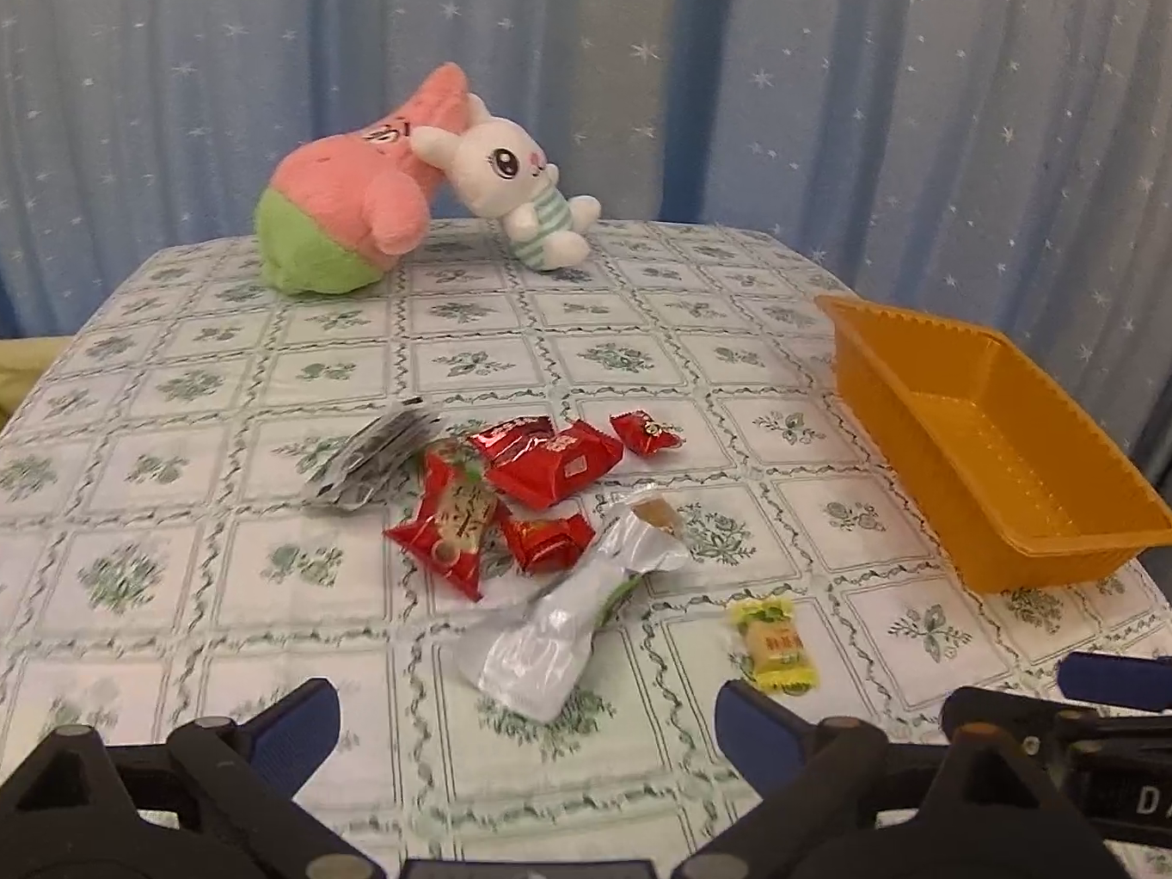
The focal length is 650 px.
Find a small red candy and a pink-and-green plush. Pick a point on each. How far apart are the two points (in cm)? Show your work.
Small red candy: at (643, 435), depth: about 36.0 cm
Pink-and-green plush: at (342, 206), depth: about 43.7 cm
Offset across the image: about 28.6 cm
Depth offset = 43.7 - 36.0 = 7.7 cm
Straight-line distance = sqrt(offset across the image^2 + depth offset^2) = sqrt(28.6^2 + 7.7^2) = 29.6 cm
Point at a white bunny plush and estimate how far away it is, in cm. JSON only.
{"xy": [495, 167], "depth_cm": 47.8}
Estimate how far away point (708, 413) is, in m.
0.404
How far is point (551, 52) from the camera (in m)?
0.650
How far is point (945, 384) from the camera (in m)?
0.454
